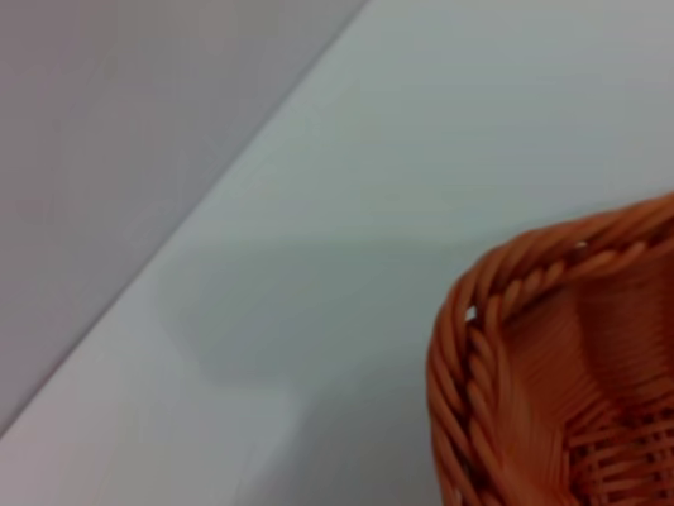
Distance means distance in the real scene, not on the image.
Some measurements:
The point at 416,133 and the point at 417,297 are 2.7 inches apart.
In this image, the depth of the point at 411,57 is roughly 12.6 inches.
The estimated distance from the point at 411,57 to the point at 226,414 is 6.4 inches.
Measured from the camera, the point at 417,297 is 11.3 inches away.
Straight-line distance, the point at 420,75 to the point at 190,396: 6.2 inches.
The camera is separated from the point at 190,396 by 11.8 inches.
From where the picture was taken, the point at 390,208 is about 11.8 inches away.
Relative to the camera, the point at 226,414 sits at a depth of 11.6 inches.
